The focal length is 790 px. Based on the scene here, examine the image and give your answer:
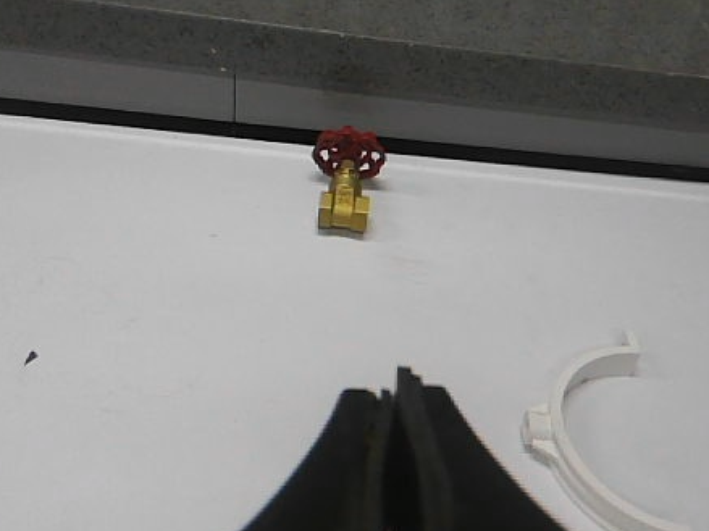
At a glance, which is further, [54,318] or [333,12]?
[333,12]

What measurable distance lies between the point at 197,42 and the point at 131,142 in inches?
3.58

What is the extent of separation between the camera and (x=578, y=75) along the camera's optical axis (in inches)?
22.34

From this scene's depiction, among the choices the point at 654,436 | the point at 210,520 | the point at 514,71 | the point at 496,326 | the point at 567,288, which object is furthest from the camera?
the point at 514,71

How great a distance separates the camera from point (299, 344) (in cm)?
46.2

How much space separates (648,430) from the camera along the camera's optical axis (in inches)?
17.39

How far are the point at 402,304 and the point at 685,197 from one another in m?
0.27

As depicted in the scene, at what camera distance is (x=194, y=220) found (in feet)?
1.75

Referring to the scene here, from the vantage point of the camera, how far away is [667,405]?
456 millimetres

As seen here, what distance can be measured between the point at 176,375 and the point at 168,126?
245mm

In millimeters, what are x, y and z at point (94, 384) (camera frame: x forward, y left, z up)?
(424, 136, -63)

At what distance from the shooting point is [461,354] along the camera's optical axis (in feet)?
1.54

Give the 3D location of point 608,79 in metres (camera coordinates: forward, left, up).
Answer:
(0.570, -0.185, 0.135)

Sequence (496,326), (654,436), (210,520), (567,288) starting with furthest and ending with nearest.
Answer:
(567,288) → (496,326) → (654,436) → (210,520)

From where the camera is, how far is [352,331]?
0.47 meters

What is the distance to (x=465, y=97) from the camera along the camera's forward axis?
1.922 ft

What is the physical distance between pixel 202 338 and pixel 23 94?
26.5cm

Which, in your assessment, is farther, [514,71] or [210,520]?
[514,71]

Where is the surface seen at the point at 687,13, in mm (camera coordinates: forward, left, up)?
(648, -276, 209)

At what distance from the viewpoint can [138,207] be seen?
0.54m

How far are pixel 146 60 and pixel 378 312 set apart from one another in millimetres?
251

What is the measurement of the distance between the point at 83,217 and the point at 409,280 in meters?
0.21

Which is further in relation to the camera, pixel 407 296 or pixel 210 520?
pixel 407 296
